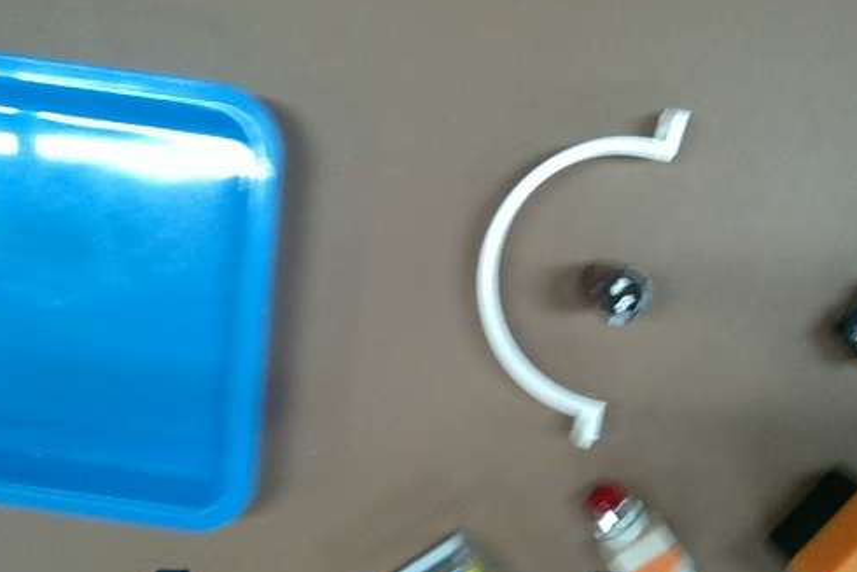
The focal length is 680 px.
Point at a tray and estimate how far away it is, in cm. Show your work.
Pixel: (72, 219)
Opposite edges: (45, 508), (77, 66)
Span in pixels = √((77 - 45)² + (508 - 66)²) = 443 px
Real span ≈ 26.3 cm
Depth = focal length × real span / span in pixels = 680 × 26.3 / 443 = 40.4 cm
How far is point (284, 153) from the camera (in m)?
0.400
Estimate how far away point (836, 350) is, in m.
0.422
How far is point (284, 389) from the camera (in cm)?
43.1
